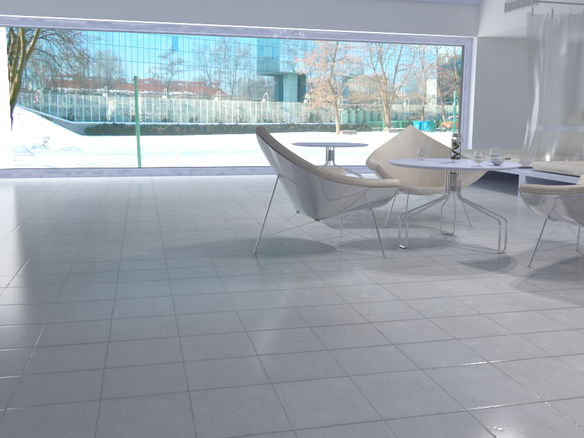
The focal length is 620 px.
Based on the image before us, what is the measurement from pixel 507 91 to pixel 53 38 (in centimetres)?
687

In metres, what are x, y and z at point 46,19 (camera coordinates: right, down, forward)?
(-3.07, -2.51, 7.69)

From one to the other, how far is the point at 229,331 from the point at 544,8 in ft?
22.2

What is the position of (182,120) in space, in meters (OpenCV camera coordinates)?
(-1.76, -1.58, 9.88)

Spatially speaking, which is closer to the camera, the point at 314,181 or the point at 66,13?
the point at 314,181

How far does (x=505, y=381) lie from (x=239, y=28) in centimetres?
718

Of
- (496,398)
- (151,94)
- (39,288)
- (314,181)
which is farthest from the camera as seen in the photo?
(151,94)

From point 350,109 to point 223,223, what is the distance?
6.29 m

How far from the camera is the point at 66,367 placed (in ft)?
6.60

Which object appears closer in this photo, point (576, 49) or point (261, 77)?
point (576, 49)

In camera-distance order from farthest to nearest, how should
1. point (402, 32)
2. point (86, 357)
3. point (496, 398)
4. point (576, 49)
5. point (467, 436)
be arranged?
1. point (402, 32)
2. point (576, 49)
3. point (86, 357)
4. point (496, 398)
5. point (467, 436)

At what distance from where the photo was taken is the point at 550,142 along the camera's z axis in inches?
249

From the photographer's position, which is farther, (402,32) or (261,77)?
(261,77)

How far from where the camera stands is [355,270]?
10.8 feet

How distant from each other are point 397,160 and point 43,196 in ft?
12.5

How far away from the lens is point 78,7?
7.63m

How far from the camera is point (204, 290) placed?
9.54 ft

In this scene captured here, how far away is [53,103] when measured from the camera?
30.8ft

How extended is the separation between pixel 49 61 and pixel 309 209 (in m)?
7.19

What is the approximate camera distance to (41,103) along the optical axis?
9352mm

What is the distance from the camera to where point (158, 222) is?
4.75 metres

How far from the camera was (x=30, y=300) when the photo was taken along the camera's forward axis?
2.72m

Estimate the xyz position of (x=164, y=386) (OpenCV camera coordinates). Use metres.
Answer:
(-0.39, 0.51, 1.88)
